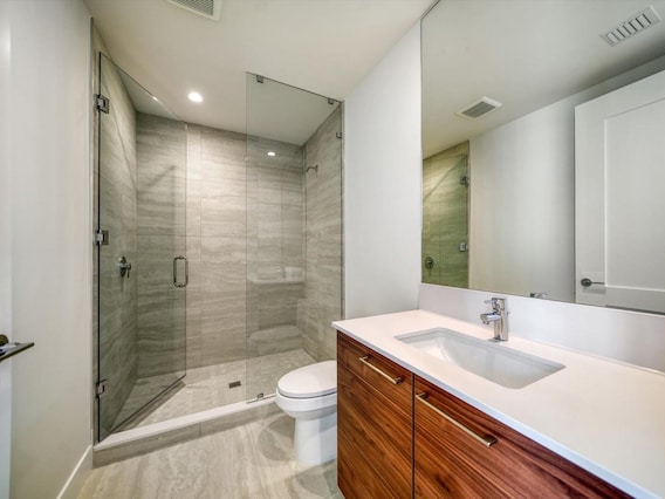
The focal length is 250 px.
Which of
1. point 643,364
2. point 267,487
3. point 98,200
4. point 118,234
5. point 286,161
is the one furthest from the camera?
point 286,161

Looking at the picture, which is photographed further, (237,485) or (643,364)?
(237,485)

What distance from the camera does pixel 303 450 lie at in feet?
4.95

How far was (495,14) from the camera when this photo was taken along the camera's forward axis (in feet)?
3.85

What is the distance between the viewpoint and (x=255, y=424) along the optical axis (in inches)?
73.6

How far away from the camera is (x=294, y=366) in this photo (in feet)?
7.61

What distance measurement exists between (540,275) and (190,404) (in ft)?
8.22

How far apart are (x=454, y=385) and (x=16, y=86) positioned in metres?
1.84

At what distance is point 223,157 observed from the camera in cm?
288

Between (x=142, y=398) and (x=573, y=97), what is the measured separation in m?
3.25

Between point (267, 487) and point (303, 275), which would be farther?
point (303, 275)

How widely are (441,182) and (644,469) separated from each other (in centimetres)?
127

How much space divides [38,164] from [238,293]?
80.2 inches

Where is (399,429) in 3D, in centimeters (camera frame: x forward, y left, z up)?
(84, -23, -60)

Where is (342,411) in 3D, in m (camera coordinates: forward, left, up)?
(1.19, -0.05, -0.76)

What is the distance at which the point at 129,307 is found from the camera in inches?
88.1

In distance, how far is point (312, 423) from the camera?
1521mm

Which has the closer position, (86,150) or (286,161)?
(86,150)

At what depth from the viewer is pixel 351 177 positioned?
2182 mm

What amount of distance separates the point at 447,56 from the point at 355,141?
0.88 metres

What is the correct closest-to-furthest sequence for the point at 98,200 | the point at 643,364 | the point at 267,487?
the point at 643,364 < the point at 267,487 < the point at 98,200

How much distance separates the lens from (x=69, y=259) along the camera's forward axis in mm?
1318

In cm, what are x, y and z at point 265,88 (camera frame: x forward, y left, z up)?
(214, 56, 135)
